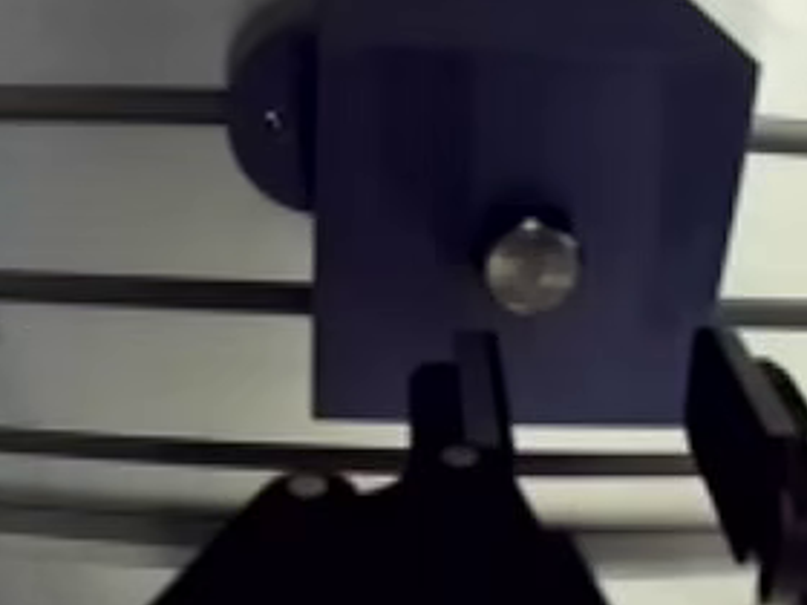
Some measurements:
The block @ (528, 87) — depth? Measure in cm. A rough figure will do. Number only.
18
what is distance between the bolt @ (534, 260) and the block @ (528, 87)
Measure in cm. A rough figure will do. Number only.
3
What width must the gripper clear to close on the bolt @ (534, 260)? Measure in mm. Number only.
17
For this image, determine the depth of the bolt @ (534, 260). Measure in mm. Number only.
187
